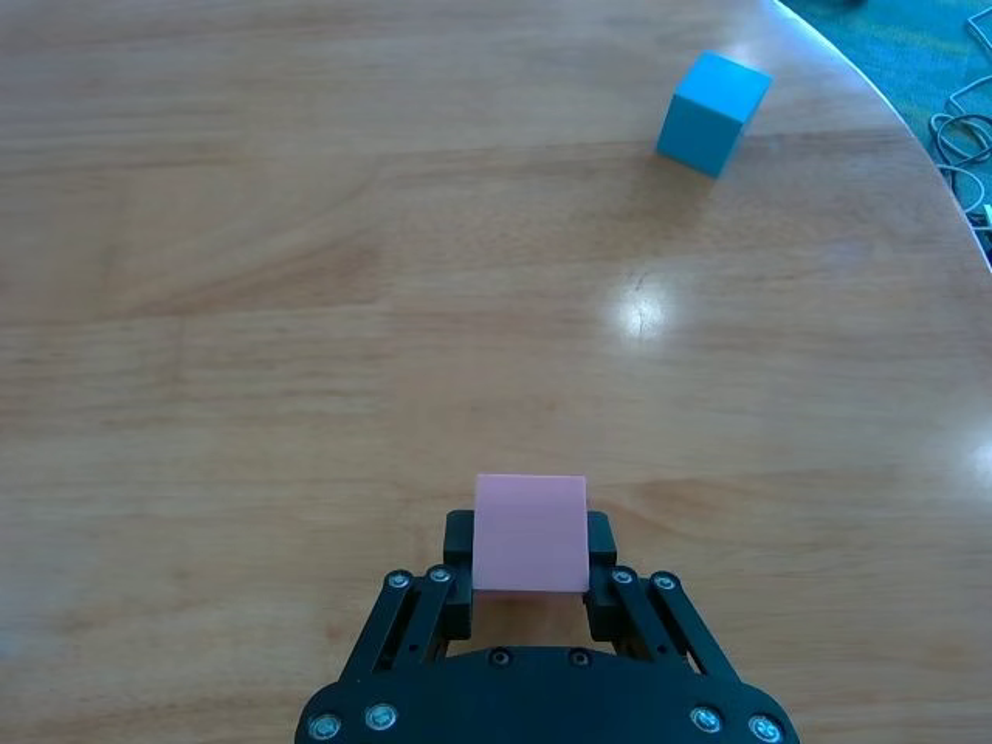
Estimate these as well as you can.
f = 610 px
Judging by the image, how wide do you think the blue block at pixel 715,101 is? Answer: Around 0.029 m.
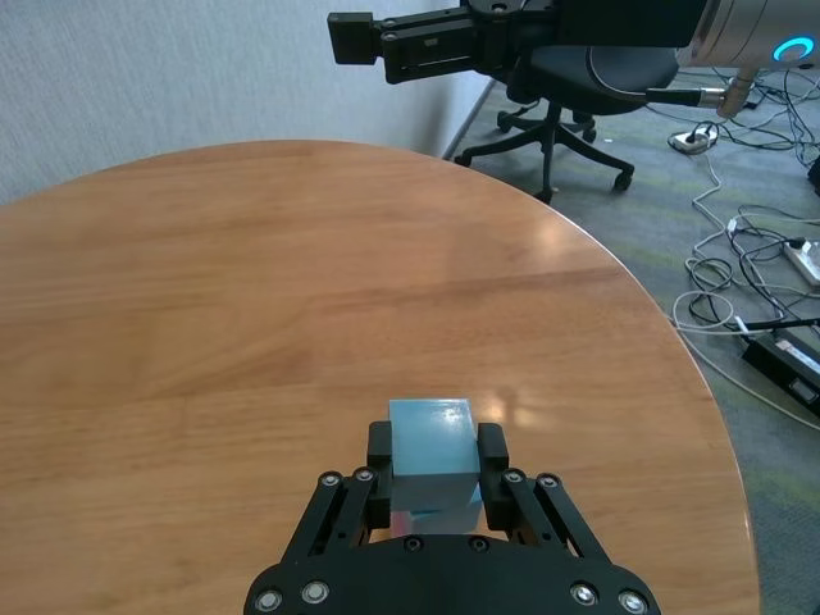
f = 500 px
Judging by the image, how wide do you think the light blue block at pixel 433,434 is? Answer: Around 0.029 m.
